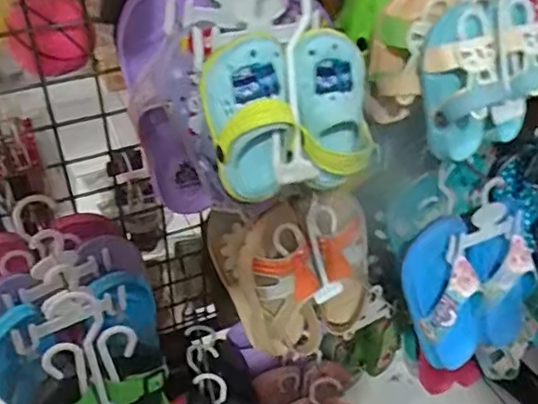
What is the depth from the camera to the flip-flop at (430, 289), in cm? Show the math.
Edges: (436, 220), (453, 370)
Actual span parallel to the image plane ~ 17.5 cm
Span in pixels = sqrt((453 - 436)**2 + (370 - 220)**2) = 151 px
Focal length ~ 580 px
Depth = focal length * actual span / span in pixels = 580 * 17.5 / 151 = 67.2 cm
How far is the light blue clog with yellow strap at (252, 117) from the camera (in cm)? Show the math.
Edges: (237, 37), (261, 201)
Actual span parallel to the image plane ~ 12.3 cm
Span in pixels = sqrt((261 - 237)**2 + (201 - 37)**2) = 166 px
Depth = focal length * actual span / span in pixels = 580 * 12.3 / 166 = 43.0 cm
